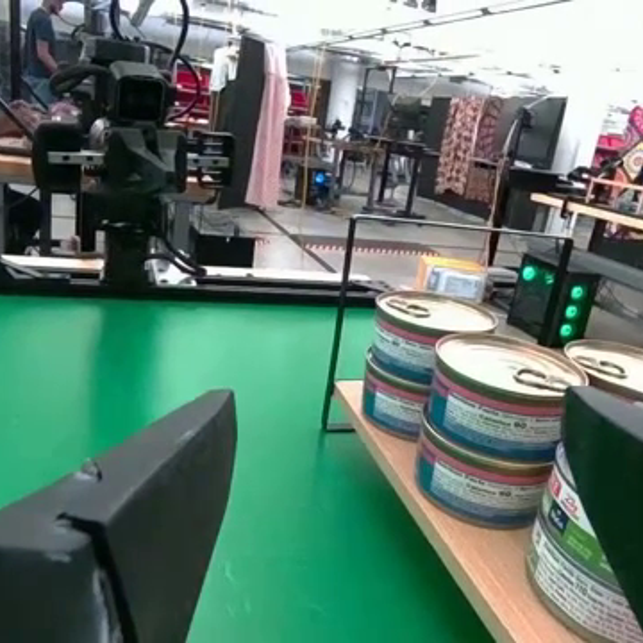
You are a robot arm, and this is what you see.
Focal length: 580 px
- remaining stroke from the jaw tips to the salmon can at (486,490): 16.8 cm
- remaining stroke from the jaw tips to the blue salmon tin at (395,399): 26.0 cm
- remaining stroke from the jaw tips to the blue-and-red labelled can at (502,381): 18.8 cm
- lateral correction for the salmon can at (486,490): right
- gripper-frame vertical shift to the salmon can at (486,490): 14.3 cm down
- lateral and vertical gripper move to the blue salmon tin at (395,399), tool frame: 2.8 cm right / 13.6 cm down
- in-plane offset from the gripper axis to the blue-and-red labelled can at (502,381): 7.8 cm right / 8.6 cm down
